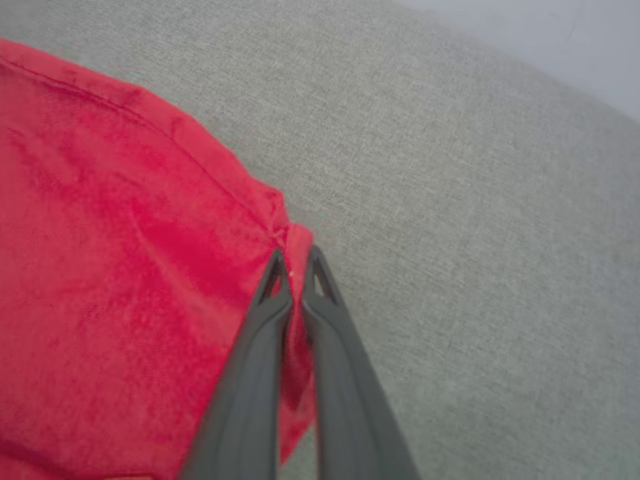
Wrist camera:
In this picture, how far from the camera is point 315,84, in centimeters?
It's roughly 20.2 centimeters from the lens.
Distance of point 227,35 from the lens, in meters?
Somewhere near 0.204 meters.
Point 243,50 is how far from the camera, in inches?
About 7.9 inches from the camera.
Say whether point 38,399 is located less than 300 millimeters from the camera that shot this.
Yes.
